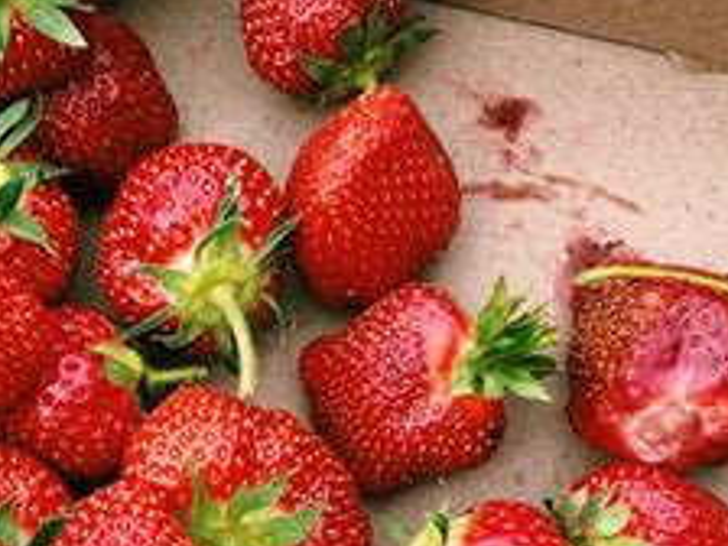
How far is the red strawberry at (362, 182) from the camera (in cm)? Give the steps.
Opposite edges: (372, 89), (372, 303)
Real span ≈ 3.8 cm
Span in pixels = 303 - 89 = 214 px
Focal length ≈ 2060 px
Distance from the camera = focal length × real span / span in pixels = 2060 × 3.8 / 214 = 36.6 cm
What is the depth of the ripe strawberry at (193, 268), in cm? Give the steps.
Opposite edges: (243, 150), (245, 397)
Real span ≈ 4.3 cm
Span in pixels = √((245 - 243)² + (397 - 150)²) = 247 px
Distance from the camera = focal length × real span / span in pixels = 2060 × 4.3 / 247 = 35.9 cm
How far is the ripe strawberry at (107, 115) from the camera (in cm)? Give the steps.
Opposite edges: (139, 35), (63, 172)
Real span ≈ 2.9 cm
Span in pixels = √((139 - 63)² + (172 - 35)²) = 157 px
Distance from the camera = focal length × real span / span in pixels = 2060 × 2.9 / 157 = 38.1 cm
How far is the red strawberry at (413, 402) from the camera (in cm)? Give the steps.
Opposite edges: (329, 442), (544, 311)
Real span ≈ 4.4 cm
Span in pixels = √((544 - 329)² + (442 - 311)²) = 252 px
Distance from the camera = focal length × real span / span in pixels = 2060 × 4.4 / 252 = 36.0 cm
